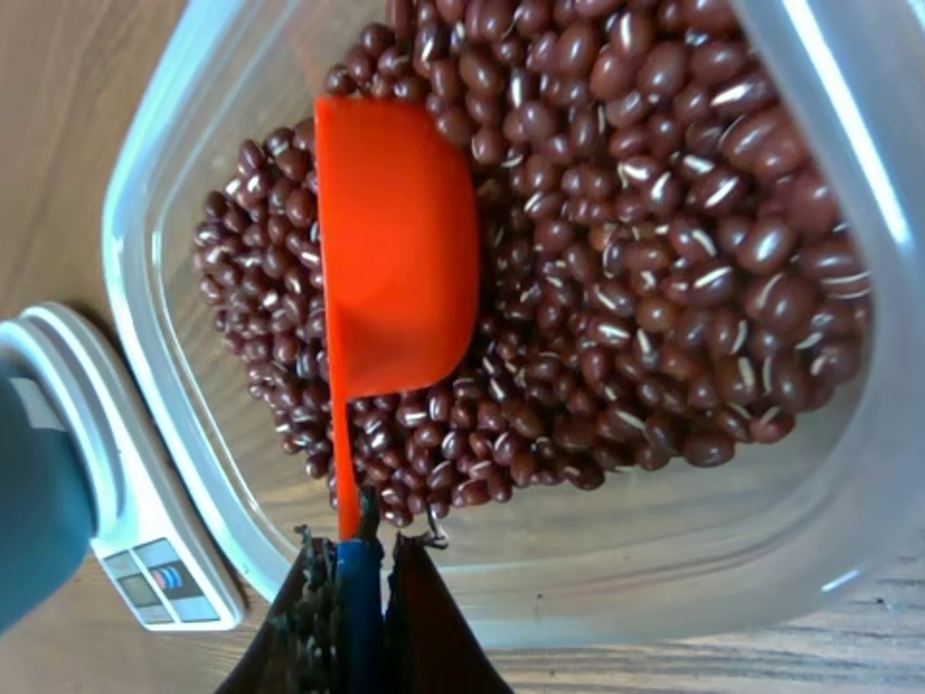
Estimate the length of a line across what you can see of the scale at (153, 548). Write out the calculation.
Real size ≈ 21.5 cm
Edge pixels: (31, 307), (197, 629)
Apparent size = √((197 − 31)² + (629 − 307)²) = 362 px
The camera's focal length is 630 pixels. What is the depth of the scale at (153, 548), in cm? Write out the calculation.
Depth = focal length × real size / apparent size = 630 × 21.5 / 362 = 37.4 cm
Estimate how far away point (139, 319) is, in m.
0.158
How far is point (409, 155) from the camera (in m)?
0.108
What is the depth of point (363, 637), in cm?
6.9
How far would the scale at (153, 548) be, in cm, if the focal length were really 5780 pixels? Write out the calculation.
Depth = focal length × real size / apparent size = 5780 × 21.5 / 362 = 343.3 cm
